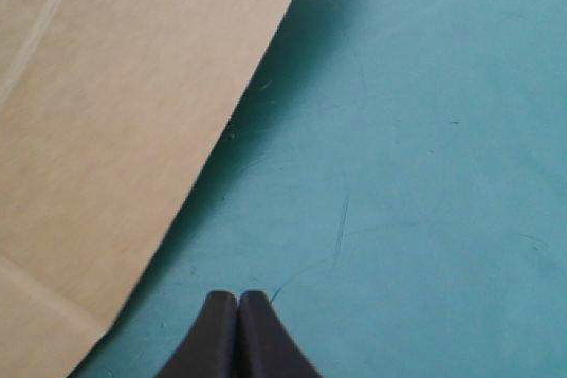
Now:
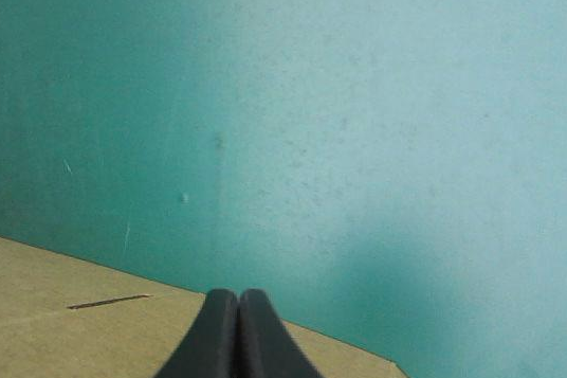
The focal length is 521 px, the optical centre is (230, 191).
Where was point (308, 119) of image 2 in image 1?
out of view
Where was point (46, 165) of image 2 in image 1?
out of view
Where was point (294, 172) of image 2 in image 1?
out of view
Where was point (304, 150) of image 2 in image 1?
out of view
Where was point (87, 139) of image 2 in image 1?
out of view
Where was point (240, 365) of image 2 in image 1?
on the gripper
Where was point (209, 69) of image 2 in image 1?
out of view
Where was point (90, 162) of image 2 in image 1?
out of view
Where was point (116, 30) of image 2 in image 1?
out of view
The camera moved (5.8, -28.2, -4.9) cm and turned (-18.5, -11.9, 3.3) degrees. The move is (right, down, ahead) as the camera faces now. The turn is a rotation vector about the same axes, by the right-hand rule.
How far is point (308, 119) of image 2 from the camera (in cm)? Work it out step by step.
In image 1: out of view, so can't triangulate
Depth by eye ≈ 27.1 cm
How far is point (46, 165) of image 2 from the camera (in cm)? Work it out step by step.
In image 1: out of view, so can't triangulate
Depth by eye ≈ 31.4 cm
